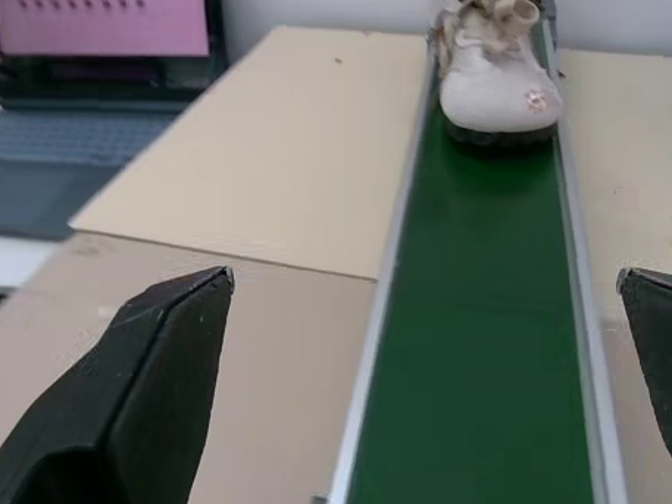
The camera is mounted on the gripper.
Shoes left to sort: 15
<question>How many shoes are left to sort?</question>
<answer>There are 15 shoes left to sort.</answer>
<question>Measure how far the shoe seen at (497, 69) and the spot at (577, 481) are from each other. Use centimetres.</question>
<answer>24.1</answer>
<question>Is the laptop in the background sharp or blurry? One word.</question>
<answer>Blurry</answer>
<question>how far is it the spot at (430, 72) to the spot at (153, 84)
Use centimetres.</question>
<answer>43.3</answer>
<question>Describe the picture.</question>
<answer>A white shoe sits at the far end of a green conveyor belt on a table, with a laptop at the left and dark gripper fingers in the foreground.</answer>
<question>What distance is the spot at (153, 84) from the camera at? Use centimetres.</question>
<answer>74.0</answer>
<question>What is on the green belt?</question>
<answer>A white shoe is on the green belt.</answer>
